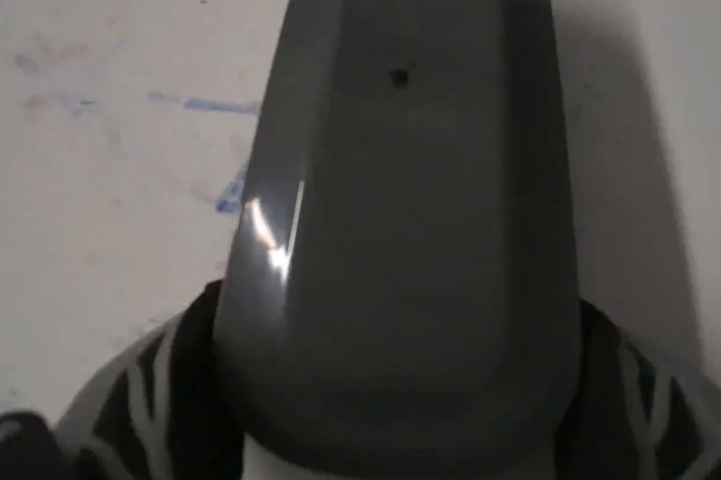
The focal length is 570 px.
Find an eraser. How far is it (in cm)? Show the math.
Position in the image: (396, 205)
Endpoints: (241, 202), (571, 193)
Size in pixels = sqrt((571 - 241)^2 + (202 - 193)^2) = 330 px
True size: about 6.0 cm
Distance = focal length * true size / size in pixels = 570 * 6.0 / 330 = 10.4 cm
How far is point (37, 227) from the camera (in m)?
0.12
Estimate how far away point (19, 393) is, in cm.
10.4
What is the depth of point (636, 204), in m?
0.13
